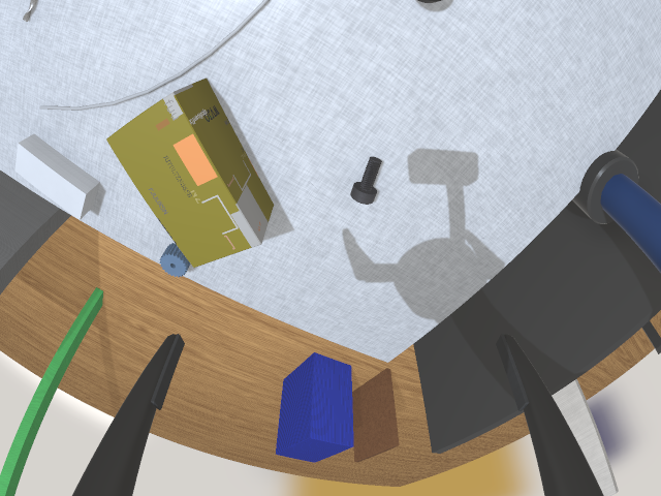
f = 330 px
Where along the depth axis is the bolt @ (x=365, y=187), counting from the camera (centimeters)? Approx. 28.7 cm.
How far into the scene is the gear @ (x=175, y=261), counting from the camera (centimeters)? Approx. 33.6 cm.
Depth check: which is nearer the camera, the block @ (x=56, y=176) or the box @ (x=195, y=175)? The box.
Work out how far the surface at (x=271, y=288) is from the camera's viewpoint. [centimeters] Approx. 38.6 cm.
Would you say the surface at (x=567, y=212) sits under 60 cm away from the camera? Yes.
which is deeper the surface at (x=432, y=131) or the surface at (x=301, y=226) The surface at (x=301, y=226).
